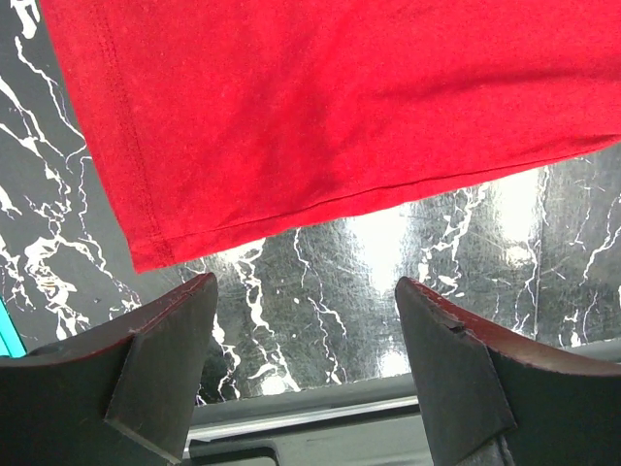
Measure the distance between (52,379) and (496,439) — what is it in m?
0.077

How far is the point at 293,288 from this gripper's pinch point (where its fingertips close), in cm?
12.6

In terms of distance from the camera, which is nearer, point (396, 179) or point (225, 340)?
point (396, 179)

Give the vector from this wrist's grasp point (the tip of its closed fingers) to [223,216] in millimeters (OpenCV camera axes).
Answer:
(-55, -32, 97)

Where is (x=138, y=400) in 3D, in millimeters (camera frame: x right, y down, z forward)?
(-38, 36, 82)

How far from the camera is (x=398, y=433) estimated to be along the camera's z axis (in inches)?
12.68

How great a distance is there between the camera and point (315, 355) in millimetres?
293

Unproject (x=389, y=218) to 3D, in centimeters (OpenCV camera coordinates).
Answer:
(5.3, -1.2, 25.8)

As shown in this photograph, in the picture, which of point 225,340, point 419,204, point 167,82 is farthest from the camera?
point 225,340

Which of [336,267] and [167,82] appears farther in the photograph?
[336,267]

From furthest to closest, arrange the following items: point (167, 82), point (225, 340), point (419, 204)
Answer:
point (225, 340) > point (419, 204) > point (167, 82)

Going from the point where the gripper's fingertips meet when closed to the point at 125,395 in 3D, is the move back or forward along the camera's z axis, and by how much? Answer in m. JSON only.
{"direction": "back", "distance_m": 0.073}

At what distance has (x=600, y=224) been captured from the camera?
265mm

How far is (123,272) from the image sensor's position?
26.4cm

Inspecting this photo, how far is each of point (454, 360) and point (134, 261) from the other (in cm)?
22.6

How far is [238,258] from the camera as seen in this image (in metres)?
0.264

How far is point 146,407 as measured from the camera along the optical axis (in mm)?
86

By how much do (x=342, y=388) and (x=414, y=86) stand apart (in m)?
0.232

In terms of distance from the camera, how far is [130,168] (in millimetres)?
236

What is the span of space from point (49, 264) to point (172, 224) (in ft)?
0.313

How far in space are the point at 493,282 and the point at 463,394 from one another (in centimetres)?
21.5

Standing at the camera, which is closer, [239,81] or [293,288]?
[239,81]

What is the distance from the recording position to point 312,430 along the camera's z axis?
1.048 feet

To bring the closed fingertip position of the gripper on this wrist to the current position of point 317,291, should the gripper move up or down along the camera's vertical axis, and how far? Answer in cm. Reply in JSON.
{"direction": "down", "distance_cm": 2.1}

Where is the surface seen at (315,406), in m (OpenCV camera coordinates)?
(0.003, 0.142, 0.316)

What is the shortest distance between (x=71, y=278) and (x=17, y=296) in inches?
1.68

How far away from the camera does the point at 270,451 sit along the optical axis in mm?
325
